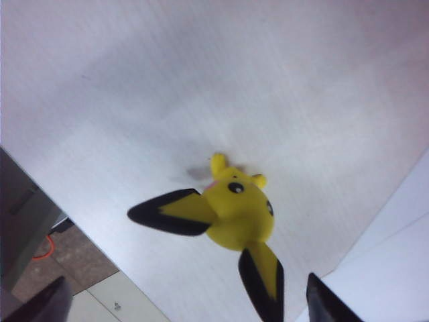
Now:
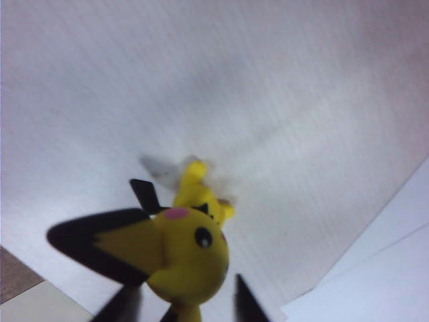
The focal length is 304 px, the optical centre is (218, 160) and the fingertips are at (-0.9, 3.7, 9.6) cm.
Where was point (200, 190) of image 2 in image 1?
[229, 171]
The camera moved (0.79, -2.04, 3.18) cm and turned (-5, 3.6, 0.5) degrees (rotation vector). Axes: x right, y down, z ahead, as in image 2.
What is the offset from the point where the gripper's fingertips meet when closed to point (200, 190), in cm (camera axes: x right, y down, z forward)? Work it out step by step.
Same point in image 1: (229, 171)
Lens distortion: small
Corrected for the turn = (229, 171) rotated by (5, -3.6, -0.5) degrees = (210, 144)
Parallax in y = 144 - 190 = -46 px
Pixels from centre = 144 - 160 = -16 px
Depth = (focal length · move down - pixels from centre · move ahead) / parallax = (304 · (-2.04) - (-16) · 3.18) / (-46) = (-620.16 - (-50.88)) / (-46) = -569.28 / (-46) = 12.4 cm
Right of the camera = (x - centre x) · depth / focal length = (200 - 218) · 12.4 / 304 = -0.7 cm
Down from the camera = (y - centre y) · depth / focal length = (190 - 160) · 12.4 / 304 = 1.2 cm
Offset = (right, down, depth) - fingertips = (-0.7, 1.2, 12.4) - (-0.9, 3.7, 9.6) = (0.2, -2.5, 2.8) cm
Between the fingers? no
